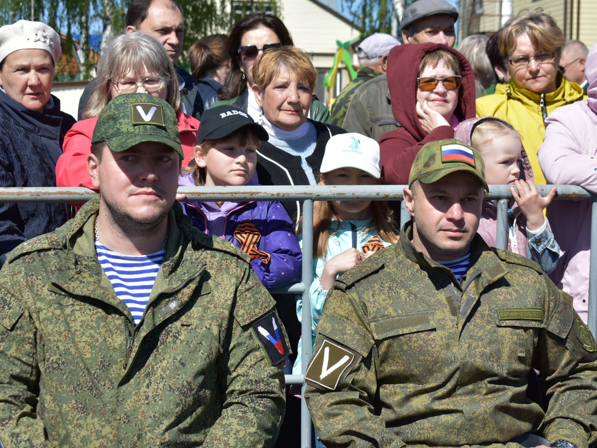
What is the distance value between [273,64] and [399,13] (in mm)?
17727

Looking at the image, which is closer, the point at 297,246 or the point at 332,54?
the point at 297,246

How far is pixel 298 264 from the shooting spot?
343 cm

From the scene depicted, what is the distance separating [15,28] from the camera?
13.2ft

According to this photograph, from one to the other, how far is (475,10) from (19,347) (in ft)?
91.5

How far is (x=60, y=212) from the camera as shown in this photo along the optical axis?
3.69m

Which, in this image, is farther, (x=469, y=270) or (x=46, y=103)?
(x=46, y=103)

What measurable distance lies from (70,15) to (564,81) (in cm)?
1659

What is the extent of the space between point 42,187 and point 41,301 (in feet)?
2.69

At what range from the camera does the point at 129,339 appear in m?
2.55

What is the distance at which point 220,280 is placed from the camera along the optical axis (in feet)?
8.93

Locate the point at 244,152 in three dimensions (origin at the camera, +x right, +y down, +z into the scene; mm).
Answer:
(-279, -371, 3735)

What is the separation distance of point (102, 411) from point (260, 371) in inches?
22.7

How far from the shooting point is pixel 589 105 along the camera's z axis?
12.4ft

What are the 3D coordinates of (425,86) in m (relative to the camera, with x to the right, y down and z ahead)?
(0.75, -0.81, 4.26)

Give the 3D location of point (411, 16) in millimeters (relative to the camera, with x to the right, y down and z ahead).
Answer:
(844, -1550, 5419)

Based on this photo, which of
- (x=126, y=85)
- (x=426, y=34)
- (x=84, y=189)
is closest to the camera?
(x=84, y=189)

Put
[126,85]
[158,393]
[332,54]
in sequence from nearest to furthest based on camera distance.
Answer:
1. [158,393]
2. [126,85]
3. [332,54]

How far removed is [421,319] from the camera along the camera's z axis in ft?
9.22

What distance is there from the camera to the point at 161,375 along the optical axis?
254cm

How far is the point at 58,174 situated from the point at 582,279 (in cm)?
264

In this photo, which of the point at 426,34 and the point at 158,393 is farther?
the point at 426,34

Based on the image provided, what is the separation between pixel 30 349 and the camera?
2568mm
